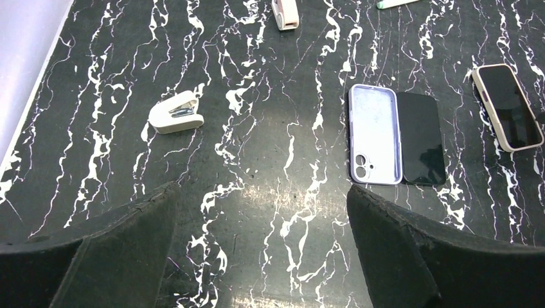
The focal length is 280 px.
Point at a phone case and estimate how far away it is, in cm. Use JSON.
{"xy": [375, 140], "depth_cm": 40.9}
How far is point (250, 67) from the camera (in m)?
0.414
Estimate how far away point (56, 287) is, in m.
0.062
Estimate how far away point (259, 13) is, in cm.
44.1
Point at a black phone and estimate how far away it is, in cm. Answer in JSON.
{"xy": [425, 172], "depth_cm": 40.2}
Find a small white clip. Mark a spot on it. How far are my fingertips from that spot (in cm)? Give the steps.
Where the fingertips would meet: pixel (263, 189), depth ≈ 14.9 cm
Small white clip: pixel (173, 118), depth ≈ 35.2 cm
Forward = object depth - fingertip depth = 35.2 - 14.9 = 20.3 cm
Right of the fingertips ≈ -11.7 cm
Down from the fingertips ≈ -6.6 cm
Total distance = √(forward² + right² + down²) = √(20.3² + (-11.7)² + (-6.6)²) = 24.3 cm
